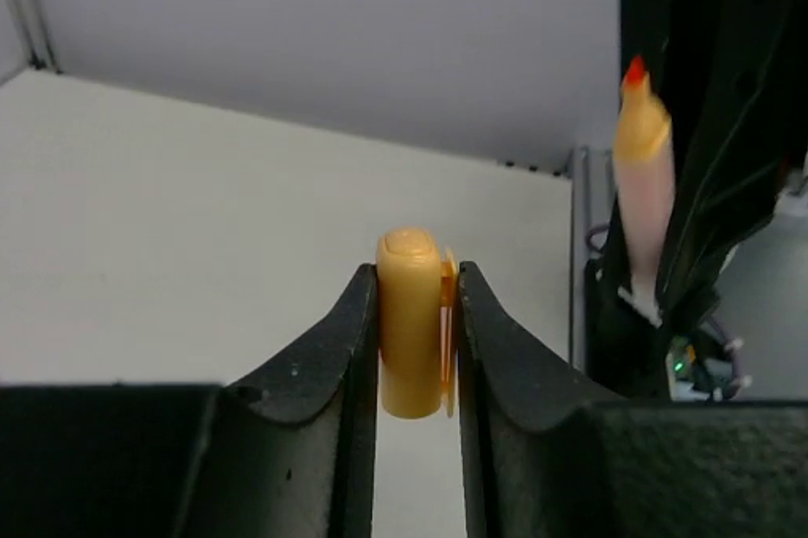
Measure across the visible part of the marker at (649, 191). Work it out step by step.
Actual size ~ 1.9 cm
Edges: (617, 191), (674, 191)
Apparent size = 674 - 617 = 57 px
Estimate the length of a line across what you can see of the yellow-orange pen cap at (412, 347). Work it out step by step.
Actual size ~ 4.5 cm
Edges: (408, 228), (415, 418)
Apparent size = sqrt((415 - 408)**2 + (418 - 228)**2) = 190 px
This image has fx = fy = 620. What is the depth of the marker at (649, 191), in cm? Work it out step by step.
Depth = focal length * actual size / apparent size = 620 * 1.9 / 57 = 20.7 cm
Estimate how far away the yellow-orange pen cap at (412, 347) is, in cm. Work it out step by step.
Depth = focal length * actual size / apparent size = 620 * 4.5 / 190 = 14.7 cm
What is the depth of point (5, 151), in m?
0.67
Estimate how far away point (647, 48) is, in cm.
23.0
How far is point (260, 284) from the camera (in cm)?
57.1
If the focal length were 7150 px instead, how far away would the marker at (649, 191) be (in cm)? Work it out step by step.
Depth = focal length * actual size / apparent size = 7150 * 1.9 / 57 = 238.3 cm
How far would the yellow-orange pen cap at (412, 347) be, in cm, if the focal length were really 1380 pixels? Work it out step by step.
Depth = focal length * actual size / apparent size = 1380 * 4.5 / 190 = 32.7 cm
